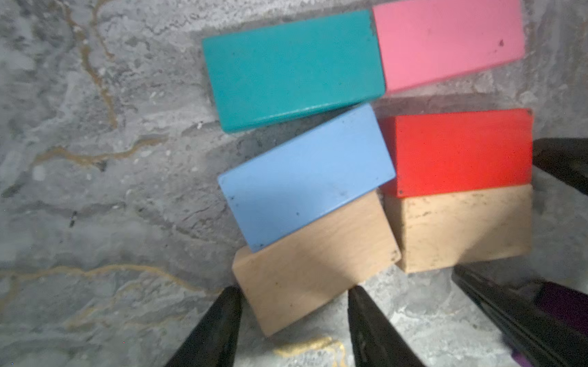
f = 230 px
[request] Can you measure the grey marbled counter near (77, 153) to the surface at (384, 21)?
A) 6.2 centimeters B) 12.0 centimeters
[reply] B)
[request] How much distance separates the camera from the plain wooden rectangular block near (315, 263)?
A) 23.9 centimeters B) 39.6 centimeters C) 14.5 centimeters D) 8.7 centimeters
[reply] D)
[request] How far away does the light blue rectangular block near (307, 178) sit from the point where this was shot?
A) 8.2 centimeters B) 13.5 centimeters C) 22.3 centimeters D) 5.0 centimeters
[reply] A)
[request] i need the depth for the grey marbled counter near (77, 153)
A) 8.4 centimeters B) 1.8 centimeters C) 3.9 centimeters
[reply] A)
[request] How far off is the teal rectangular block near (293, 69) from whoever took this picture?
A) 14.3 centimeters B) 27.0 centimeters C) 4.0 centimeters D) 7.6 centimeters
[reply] D)
